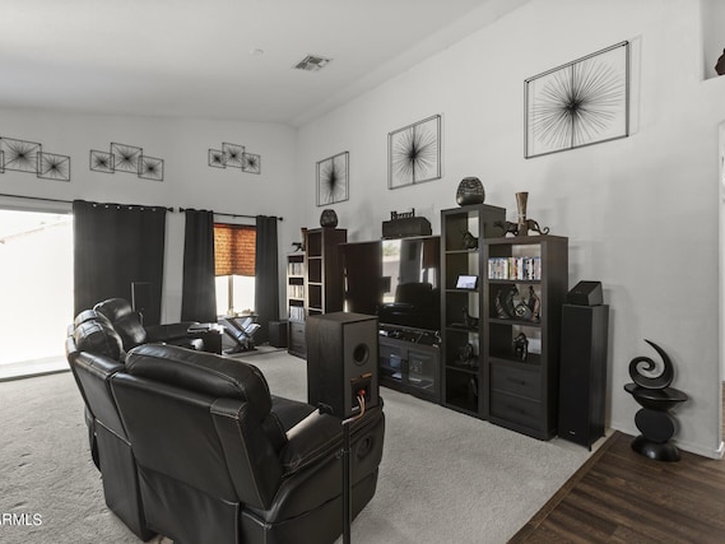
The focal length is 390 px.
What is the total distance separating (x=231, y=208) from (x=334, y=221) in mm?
1930

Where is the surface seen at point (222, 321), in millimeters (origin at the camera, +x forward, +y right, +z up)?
(5773, -2102, -745)

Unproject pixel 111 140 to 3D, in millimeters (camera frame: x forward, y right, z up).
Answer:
(5157, -3366, 1757)

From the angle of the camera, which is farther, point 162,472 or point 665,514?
point 665,514

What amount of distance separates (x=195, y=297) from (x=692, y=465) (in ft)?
18.4

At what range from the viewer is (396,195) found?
4897mm

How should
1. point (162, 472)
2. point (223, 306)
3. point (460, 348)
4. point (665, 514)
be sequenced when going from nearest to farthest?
point (162, 472) → point (665, 514) → point (460, 348) → point (223, 306)

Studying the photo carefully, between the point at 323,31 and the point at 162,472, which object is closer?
the point at 162,472

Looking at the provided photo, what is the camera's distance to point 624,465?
101 inches

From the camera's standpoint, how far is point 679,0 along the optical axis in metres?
2.73

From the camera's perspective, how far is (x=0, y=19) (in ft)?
9.35

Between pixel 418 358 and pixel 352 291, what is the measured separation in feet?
4.27

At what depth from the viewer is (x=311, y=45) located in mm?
4005

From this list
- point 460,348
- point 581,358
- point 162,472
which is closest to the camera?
point 162,472

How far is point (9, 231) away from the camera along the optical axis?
4.81 m

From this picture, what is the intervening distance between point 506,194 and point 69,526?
13.0 ft

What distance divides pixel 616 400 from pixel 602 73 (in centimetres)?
262

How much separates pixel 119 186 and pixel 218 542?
5085 millimetres

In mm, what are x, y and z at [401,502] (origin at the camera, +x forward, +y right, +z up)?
(2161, 219, -1289)

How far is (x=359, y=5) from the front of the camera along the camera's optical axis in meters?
3.40

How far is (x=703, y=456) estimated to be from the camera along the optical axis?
266 cm

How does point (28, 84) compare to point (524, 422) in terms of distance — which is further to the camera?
point (28, 84)

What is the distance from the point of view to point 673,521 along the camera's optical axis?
199 centimetres
